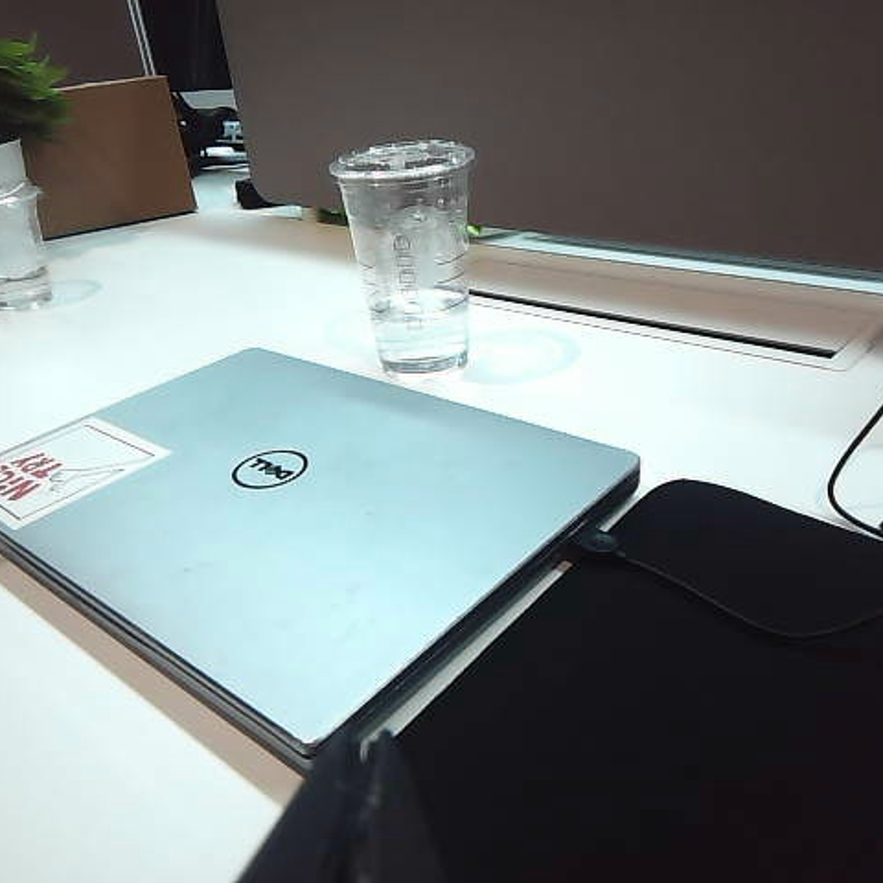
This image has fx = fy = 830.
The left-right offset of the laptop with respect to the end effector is 6.9 centimetres left.
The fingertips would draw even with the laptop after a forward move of 25.0 centimetres.
